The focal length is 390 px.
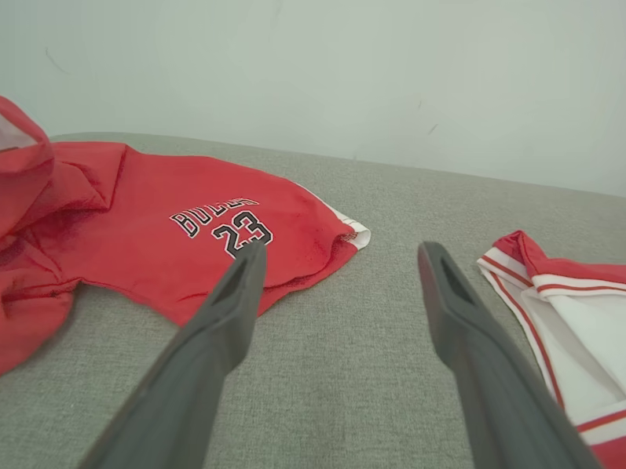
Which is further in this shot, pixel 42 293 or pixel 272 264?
pixel 272 264

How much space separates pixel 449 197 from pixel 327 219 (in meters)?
0.172

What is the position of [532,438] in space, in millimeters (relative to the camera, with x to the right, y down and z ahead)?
(34, 32, 59)

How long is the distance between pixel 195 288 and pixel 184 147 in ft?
0.865

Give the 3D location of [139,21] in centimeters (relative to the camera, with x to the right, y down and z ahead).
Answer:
(-24.1, -29.6, 52.4)

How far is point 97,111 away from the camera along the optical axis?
0.600 metres

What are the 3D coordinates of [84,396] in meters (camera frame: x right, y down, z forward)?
(-0.110, 0.078, 0.192)

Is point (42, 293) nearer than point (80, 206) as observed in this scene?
Yes

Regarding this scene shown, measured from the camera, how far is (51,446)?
17.6cm

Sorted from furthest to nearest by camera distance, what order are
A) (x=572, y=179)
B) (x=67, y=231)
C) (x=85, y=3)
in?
(x=572, y=179), (x=85, y=3), (x=67, y=231)

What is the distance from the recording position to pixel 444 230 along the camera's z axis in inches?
12.82

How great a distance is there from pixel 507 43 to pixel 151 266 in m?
0.573

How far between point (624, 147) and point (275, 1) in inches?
25.12

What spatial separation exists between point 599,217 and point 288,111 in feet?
1.453

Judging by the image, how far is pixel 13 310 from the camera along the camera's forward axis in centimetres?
19.1

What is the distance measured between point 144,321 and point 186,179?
12.9 cm

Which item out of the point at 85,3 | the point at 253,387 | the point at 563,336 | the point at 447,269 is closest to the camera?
the point at 447,269

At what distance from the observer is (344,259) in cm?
27.5

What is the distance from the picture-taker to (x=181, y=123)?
61.1cm

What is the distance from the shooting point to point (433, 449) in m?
0.189

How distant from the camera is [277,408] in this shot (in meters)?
0.197

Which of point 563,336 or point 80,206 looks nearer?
point 563,336

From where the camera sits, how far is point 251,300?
0.093 metres
